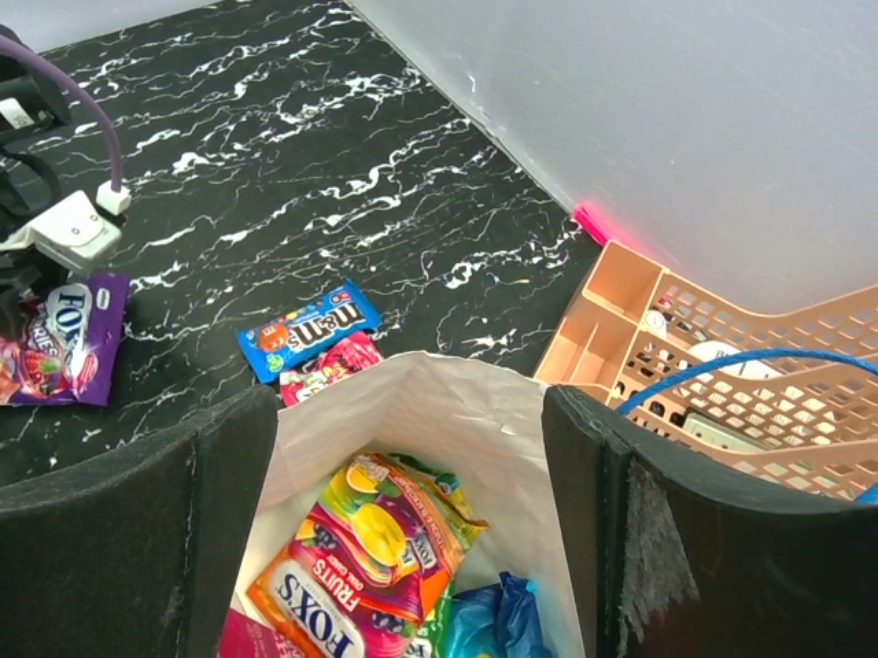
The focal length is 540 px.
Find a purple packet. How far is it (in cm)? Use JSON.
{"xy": [59, 363], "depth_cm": 46.1}
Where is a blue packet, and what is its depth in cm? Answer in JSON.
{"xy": [299, 335], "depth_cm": 52.7}
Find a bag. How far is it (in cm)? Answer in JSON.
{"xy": [461, 414], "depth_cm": 30.3}
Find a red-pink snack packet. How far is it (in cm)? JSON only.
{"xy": [354, 352], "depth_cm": 53.7}
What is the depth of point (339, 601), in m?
0.380
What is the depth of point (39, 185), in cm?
58.5
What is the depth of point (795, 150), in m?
0.478
